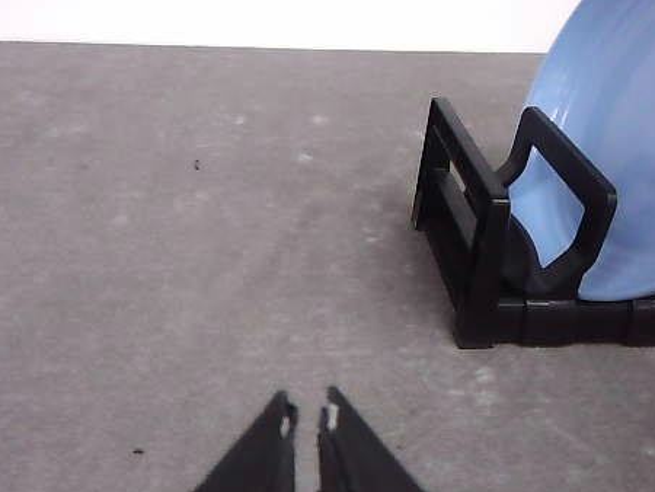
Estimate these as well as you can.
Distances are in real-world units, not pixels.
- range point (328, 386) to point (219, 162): 23 centimeters
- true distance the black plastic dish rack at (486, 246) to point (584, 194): 6 centimeters
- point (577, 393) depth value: 29 centimeters
